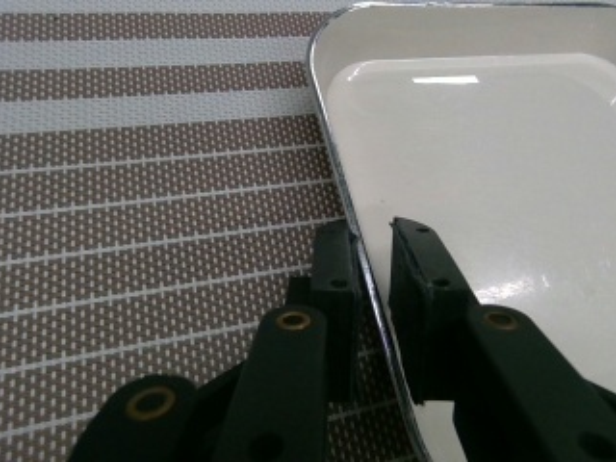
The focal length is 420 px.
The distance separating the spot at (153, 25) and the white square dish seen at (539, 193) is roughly 13.9 cm.
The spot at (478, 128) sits 14.1 cm from the camera.
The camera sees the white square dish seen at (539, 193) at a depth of 13.3 cm.
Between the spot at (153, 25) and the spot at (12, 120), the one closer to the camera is the spot at (12, 120).
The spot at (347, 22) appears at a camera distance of 13.1 cm.
